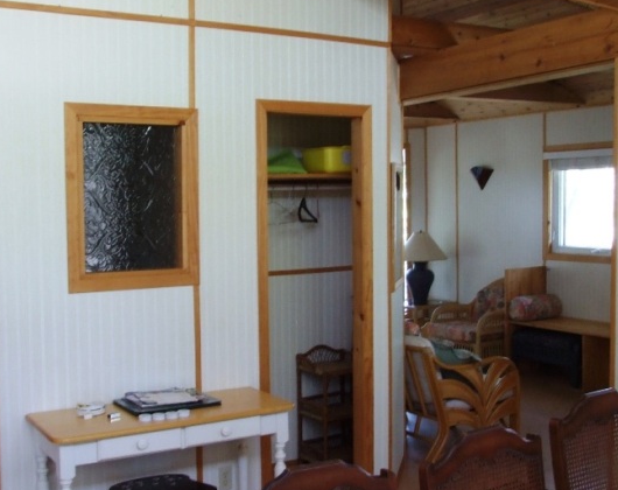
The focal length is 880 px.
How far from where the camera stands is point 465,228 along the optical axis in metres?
8.57

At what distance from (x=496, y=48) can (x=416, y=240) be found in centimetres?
432

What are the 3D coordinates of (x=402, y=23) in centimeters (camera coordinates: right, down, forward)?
(49, -115, 464)

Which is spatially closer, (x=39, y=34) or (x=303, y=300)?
(x=39, y=34)

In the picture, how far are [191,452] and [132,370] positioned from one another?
18.6 inches

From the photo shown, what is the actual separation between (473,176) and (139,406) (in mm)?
5601

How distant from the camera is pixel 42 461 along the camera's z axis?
347cm

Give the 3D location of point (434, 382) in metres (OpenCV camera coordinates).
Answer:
(0.71, 0.78, 4.98)

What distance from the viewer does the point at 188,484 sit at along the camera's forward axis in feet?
11.7

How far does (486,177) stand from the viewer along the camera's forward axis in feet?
27.1

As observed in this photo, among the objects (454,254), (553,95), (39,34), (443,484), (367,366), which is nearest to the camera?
(443,484)

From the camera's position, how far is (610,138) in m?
7.04

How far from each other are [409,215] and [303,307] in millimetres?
4224

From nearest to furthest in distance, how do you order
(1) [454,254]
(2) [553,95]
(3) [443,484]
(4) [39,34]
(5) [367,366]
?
(3) [443,484]
(4) [39,34]
(5) [367,366]
(2) [553,95]
(1) [454,254]

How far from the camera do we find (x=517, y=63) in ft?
13.5

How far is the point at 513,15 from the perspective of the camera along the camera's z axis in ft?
20.2

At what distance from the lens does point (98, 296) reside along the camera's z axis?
3694 mm

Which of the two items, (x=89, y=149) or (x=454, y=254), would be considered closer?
(x=89, y=149)

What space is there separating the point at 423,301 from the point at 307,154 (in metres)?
4.17

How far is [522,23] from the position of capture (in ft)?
21.0

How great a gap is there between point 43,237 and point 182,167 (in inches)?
26.4

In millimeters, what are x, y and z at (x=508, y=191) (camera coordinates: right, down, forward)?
(1824, -483, 8060)

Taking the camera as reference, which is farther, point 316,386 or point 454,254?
point 454,254
